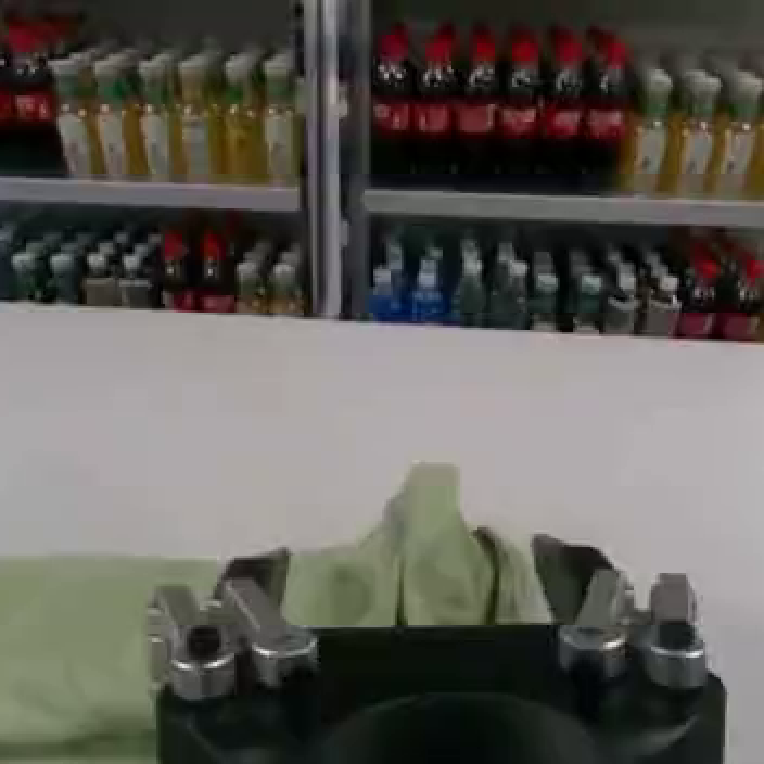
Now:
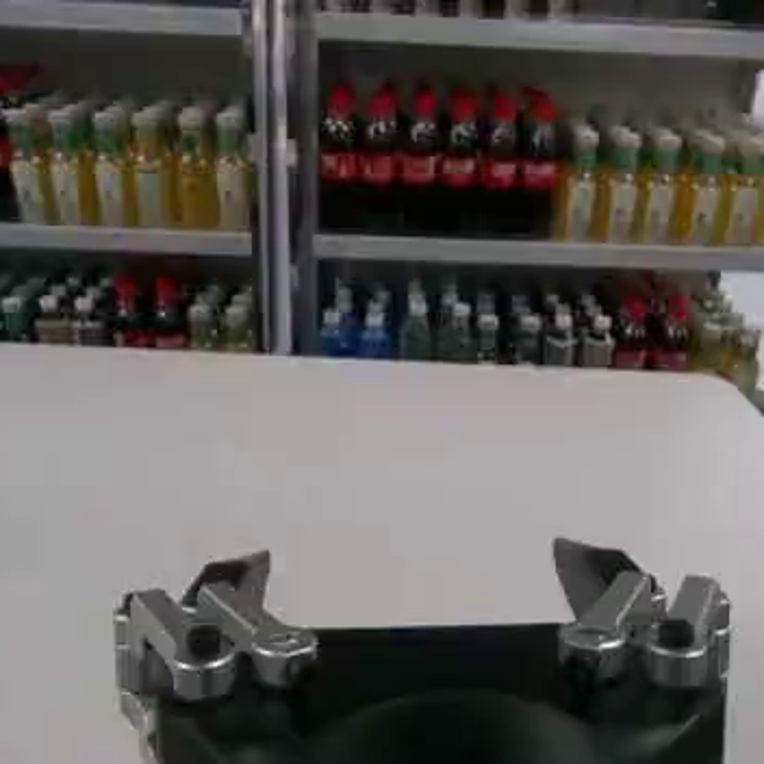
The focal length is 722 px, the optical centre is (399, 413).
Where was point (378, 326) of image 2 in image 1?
[431, 286]
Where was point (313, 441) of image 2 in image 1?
[362, 416]
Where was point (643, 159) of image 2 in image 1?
[720, 106]
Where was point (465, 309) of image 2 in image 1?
[522, 268]
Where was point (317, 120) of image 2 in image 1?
[370, 67]
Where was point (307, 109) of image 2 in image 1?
[358, 55]
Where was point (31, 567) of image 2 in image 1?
[59, 552]
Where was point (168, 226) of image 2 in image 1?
[215, 181]
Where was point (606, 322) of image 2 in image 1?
[673, 283]
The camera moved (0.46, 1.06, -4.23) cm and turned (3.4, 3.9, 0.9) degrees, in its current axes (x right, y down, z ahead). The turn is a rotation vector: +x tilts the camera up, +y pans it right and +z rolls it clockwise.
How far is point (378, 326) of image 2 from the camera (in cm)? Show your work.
Match in image 1: (431, 286)
Lens distortion: small
Corrected for the turn = (431, 286) rotated by (-3.4, -3.9, -0.9) degrees = (380, 330)
Parallax in y = 330 - 326 = 4 px, too small to triangulate
Estimated depth ≈ 137.4 cm
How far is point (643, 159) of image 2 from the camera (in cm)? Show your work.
Match in image 1: (720, 106)
Lens distortion: small
Corrected for the turn = (720, 106) rotated by (-3.4, -3.9, -0.9) degrees = (652, 158)
Parallax in x = 652 - 643 = 9 px, too small to triangulate
Estimated depth ≈ 128.1 cm
